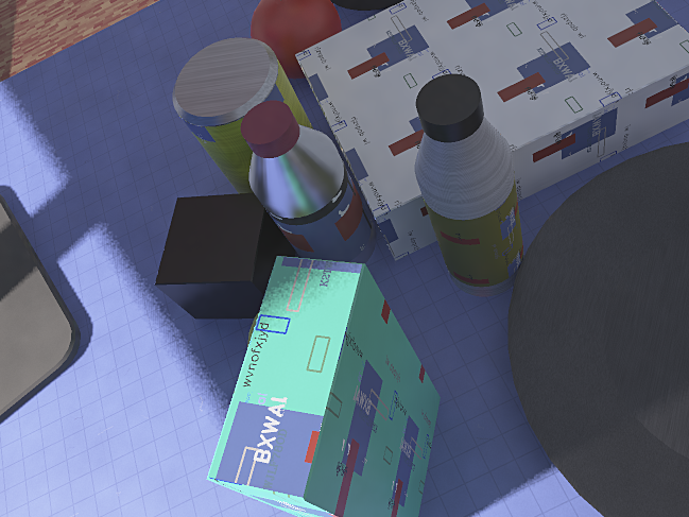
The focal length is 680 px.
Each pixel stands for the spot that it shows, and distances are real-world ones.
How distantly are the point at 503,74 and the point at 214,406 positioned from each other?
0.29 meters

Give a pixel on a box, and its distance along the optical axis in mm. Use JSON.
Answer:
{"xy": [220, 255], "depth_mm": 438}

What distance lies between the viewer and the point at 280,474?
232mm

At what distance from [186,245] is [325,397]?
23.8 cm

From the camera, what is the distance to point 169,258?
44.8cm

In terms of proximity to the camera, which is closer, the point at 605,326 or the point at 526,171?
the point at 605,326

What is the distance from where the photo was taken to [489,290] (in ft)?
1.40

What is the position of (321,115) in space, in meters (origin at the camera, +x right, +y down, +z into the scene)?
(-0.019, -0.116, 0.550)

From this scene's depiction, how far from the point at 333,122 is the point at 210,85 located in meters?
0.08

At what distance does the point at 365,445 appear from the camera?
0.924 ft

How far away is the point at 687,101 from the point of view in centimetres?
43.5

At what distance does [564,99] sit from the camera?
1.374 feet

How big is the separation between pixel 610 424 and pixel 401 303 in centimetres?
14.9

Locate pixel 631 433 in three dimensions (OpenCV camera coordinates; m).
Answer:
(0.157, 0.096, 0.366)

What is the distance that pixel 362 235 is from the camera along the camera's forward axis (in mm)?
452

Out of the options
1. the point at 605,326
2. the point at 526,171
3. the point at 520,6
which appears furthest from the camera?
the point at 520,6

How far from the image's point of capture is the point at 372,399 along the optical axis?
28.5 cm

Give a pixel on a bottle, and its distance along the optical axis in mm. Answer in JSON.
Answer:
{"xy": [468, 187], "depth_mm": 333}
